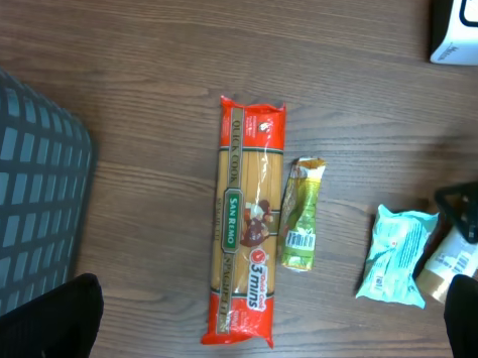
Question: If the orange spaghetti pack were pushed directly away from the teal packet at pixel (402, 230), would it move to the left or right in the image?
Answer: Left.

Question: A guess about which side of the teal packet at pixel (402, 230) the orange spaghetti pack is on turned out correct. Which side was guessed, left or right?
Answer: Left.

